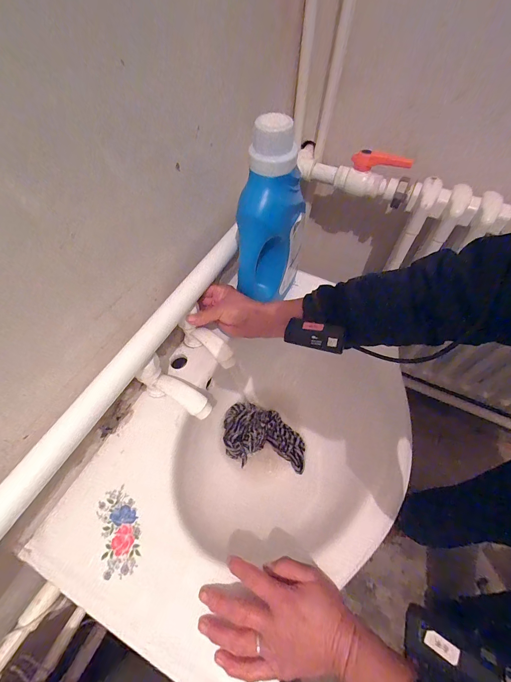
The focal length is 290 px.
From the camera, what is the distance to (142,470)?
39.4cm

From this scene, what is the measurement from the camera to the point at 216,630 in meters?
0.299

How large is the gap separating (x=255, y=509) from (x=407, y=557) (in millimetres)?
819

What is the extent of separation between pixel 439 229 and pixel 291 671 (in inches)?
25.61

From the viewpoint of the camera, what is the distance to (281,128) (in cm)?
31.7

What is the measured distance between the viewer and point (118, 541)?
35.1 centimetres

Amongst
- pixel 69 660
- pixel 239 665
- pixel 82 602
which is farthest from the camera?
pixel 69 660

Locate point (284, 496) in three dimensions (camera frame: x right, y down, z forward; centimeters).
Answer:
(4.4, 23.8, 45.1)

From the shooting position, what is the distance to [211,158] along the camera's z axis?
1.435ft

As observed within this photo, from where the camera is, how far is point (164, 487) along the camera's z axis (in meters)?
0.383

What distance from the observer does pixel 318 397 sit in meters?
0.530

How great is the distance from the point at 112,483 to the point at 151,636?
0.163m

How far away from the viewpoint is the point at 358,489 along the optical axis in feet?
1.352

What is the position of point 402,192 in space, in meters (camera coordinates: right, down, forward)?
(0.264, -0.267, 0.528)

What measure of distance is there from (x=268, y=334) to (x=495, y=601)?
0.820 meters

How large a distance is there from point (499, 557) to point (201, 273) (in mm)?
1177

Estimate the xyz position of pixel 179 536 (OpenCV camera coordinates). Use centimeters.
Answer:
(-9.2, 23.5, 35.5)

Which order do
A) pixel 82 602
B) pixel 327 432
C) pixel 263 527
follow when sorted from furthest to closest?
pixel 327 432, pixel 263 527, pixel 82 602

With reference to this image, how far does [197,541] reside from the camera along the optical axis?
14.15 inches

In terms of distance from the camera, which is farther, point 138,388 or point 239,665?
point 138,388

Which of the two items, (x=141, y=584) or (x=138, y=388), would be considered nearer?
(x=141, y=584)

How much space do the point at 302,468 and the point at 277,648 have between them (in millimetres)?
220

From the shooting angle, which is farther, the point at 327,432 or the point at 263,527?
the point at 327,432
